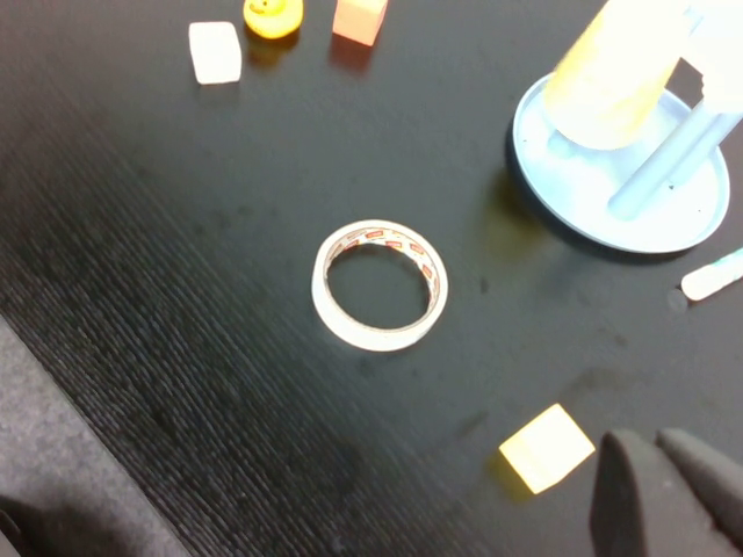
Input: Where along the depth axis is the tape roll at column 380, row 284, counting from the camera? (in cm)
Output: roughly 49.6 cm
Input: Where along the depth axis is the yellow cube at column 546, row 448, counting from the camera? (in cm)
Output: roughly 42.3 cm
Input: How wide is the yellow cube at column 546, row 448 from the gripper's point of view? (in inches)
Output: roughly 1.8 in
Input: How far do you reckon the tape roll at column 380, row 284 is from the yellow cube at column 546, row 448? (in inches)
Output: roughly 6.2 in
